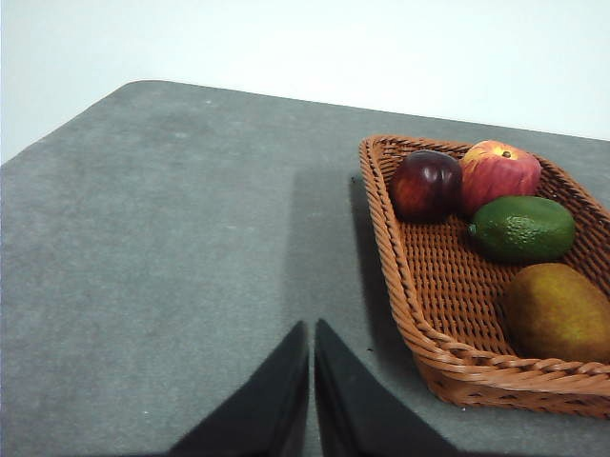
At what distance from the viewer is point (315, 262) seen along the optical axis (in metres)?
0.343

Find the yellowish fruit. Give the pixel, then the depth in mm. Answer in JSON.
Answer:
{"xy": [557, 312], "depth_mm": 251}

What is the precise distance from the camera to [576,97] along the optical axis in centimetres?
70.8

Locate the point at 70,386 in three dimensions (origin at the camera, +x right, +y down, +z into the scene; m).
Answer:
(-0.126, 0.082, 0.226)

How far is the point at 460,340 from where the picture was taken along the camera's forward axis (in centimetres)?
27.9

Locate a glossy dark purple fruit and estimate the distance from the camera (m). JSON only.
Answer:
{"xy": [426, 186], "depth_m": 0.366}

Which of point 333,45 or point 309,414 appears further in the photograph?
point 333,45

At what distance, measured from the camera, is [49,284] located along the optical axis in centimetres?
28.6

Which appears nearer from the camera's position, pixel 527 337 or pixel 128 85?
pixel 527 337

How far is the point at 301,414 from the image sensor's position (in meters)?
0.105

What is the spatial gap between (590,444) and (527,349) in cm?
5.7

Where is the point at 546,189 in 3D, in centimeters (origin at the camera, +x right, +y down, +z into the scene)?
(22.0, -3.7, 40.9)

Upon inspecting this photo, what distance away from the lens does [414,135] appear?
2.078 feet

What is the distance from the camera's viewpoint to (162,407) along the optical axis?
22.3cm

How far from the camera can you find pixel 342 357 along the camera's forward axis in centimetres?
9.8

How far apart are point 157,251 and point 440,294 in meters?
0.213

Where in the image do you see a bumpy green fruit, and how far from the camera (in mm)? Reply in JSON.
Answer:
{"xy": [522, 228], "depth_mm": 330}

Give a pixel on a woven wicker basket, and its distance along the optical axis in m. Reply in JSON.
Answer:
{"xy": [448, 314], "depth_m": 0.297}

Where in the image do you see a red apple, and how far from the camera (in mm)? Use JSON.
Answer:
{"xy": [499, 173], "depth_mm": 369}

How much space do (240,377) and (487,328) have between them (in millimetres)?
167

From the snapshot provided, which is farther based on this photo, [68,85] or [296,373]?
[68,85]

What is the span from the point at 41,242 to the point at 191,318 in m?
0.140
